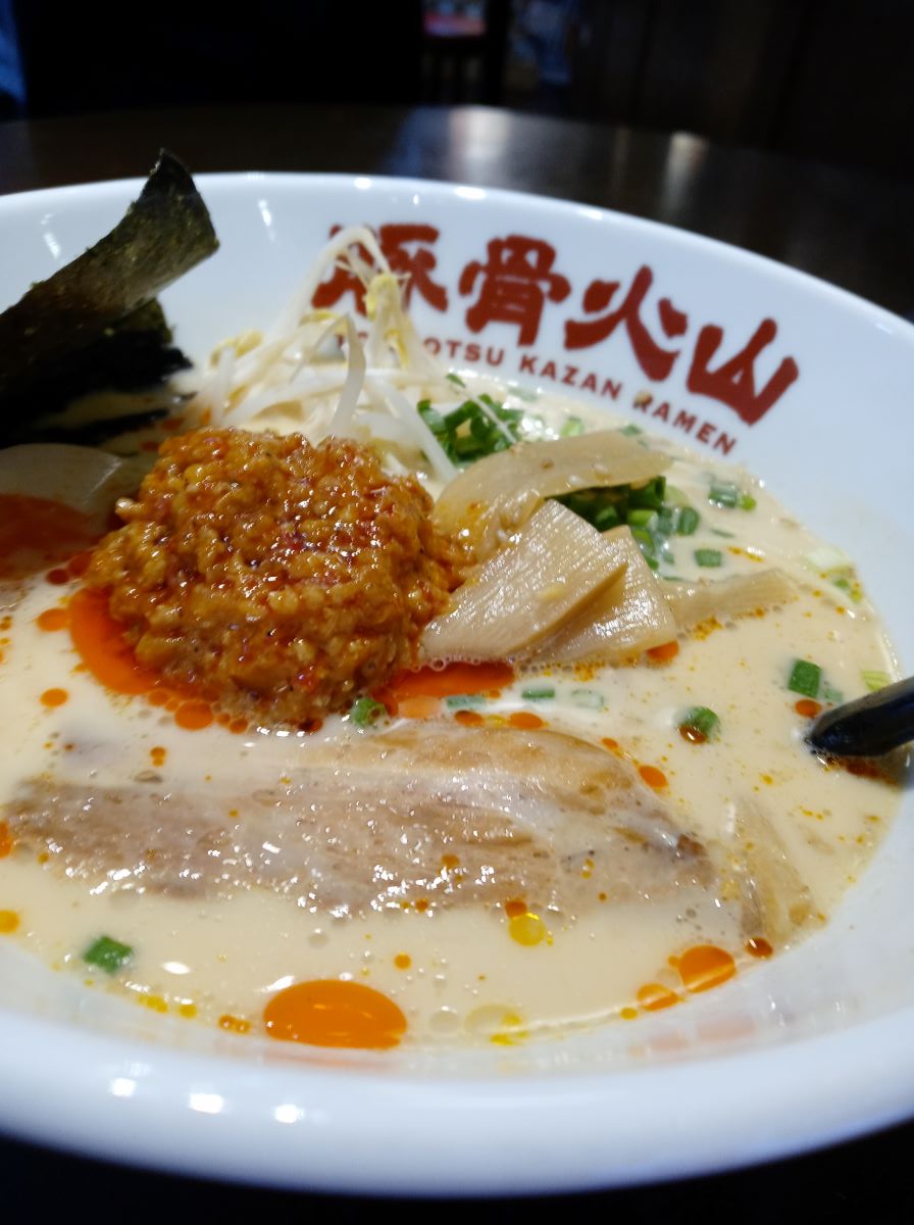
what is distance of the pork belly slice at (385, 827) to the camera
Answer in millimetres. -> Somewhere near 190 millimetres.
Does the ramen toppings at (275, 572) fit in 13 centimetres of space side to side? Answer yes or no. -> yes
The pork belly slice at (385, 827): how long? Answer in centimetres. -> It comes to about 9.9 centimetres.
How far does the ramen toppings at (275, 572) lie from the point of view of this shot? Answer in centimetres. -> Depth: 20.6 centimetres.
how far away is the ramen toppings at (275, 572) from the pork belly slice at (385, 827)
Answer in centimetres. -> Close to 4.6 centimetres.
